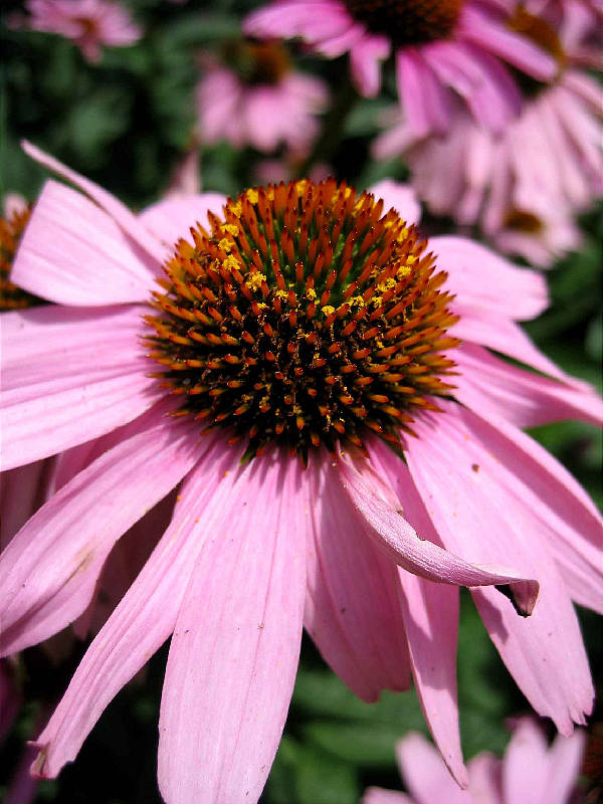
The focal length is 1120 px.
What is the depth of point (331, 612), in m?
0.126
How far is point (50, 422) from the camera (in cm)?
13.1
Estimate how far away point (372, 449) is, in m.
0.135
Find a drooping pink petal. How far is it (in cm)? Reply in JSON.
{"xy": [140, 612], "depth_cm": 11.8}
